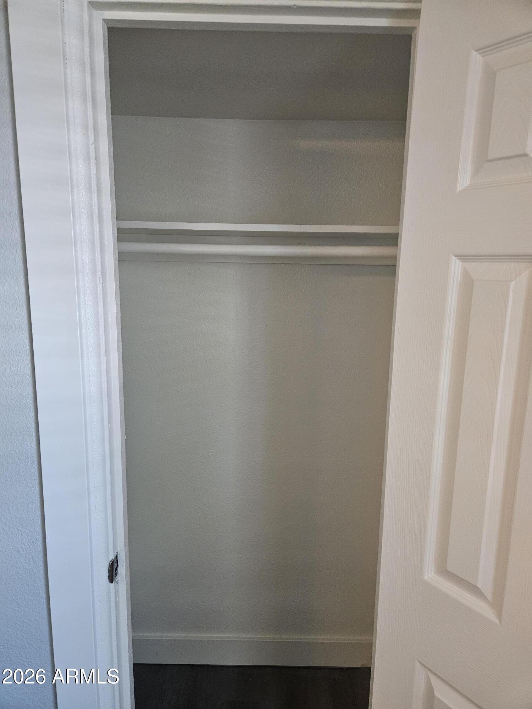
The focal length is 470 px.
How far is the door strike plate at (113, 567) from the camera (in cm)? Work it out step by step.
Endpoints: (117, 552), (113, 583)
Physical span: about 6.9 cm
Span in pixels = sqrt((117 - 113)^2 + (583 - 552)^2) = 31 px
Distance = focal length * physical span / span in pixels = 470 * 6.9 / 31 = 104.6 cm
